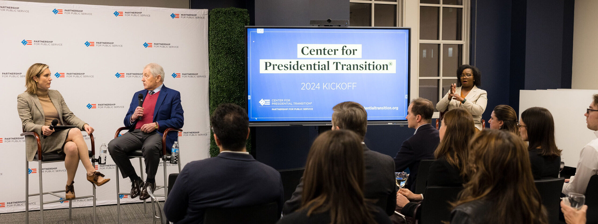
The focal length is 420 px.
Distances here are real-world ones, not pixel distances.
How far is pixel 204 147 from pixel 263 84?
1210 millimetres

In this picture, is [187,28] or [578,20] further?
[578,20]

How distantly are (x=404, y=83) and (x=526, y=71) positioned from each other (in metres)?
2.39

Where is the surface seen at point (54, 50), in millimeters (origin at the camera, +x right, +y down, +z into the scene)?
(-2511, -635, 4344)

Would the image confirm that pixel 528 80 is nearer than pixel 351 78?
No

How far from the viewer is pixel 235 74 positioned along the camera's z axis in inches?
183

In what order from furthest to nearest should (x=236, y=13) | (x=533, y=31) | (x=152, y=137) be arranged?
(x=533, y=31)
(x=236, y=13)
(x=152, y=137)

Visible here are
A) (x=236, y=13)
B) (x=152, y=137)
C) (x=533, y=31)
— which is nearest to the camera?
(x=152, y=137)

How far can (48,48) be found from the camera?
4328 mm

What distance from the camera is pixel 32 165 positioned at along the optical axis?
438 cm

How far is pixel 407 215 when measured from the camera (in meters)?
2.39

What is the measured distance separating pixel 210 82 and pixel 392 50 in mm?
2042

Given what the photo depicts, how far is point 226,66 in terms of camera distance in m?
4.62

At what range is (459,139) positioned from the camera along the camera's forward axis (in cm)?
230

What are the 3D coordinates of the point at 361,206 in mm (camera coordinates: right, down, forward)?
(184, 276, 1239)

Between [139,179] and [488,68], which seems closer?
[139,179]

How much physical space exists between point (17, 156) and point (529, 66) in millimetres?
6229

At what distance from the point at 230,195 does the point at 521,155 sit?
105cm

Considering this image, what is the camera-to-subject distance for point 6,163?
4.30 m

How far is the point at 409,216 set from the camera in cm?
240

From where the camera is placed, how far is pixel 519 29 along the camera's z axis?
18.9 ft

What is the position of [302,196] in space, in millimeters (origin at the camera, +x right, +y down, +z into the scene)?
(11, 252, 1268)

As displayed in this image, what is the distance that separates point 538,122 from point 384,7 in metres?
3.60
